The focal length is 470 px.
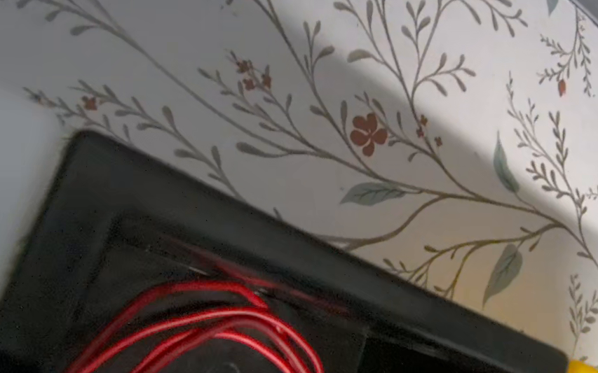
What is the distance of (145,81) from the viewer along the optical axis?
0.15m

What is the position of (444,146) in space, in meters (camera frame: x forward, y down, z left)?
(0.199, -0.015, -0.062)

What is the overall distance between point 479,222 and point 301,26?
10.7 cm

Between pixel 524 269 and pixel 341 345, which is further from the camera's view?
pixel 524 269

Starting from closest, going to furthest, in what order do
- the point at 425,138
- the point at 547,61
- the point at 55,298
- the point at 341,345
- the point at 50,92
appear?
the point at 55,298, the point at 50,92, the point at 341,345, the point at 425,138, the point at 547,61

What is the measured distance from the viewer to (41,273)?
0.07m

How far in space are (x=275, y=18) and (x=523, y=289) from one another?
6.14 inches

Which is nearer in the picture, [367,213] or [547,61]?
[367,213]

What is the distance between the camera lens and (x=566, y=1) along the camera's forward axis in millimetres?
237

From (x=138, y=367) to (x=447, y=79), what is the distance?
15.8cm

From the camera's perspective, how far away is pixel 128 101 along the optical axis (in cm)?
15.1

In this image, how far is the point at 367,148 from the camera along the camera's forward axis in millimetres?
184

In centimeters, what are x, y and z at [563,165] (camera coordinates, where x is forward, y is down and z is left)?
(23.0, -0.9, -13.3)

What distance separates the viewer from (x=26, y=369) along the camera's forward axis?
66 millimetres

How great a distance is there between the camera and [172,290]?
142 millimetres

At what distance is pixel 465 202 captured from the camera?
201mm

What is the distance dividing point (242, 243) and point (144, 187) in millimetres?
17

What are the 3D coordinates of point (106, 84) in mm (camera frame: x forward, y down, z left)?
(148, -27, 56)

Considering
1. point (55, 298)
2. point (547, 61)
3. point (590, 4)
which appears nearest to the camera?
point (55, 298)

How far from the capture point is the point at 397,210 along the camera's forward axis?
0.19 m

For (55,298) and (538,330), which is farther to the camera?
(538,330)

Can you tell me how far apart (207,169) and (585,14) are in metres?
0.21

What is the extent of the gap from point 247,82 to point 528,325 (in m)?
0.17
